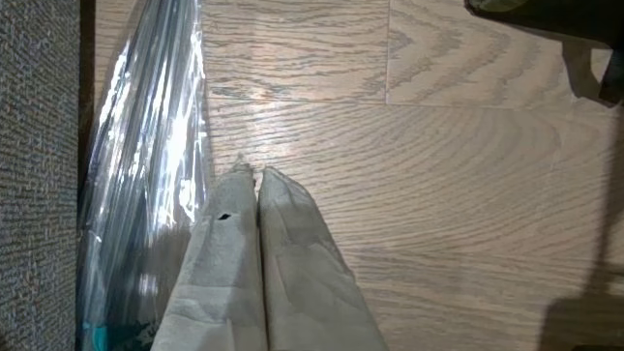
Could you check which is nearer to the camera, pixel [126, 87] or pixel [564, 288]?
=> Pixel [126, 87].
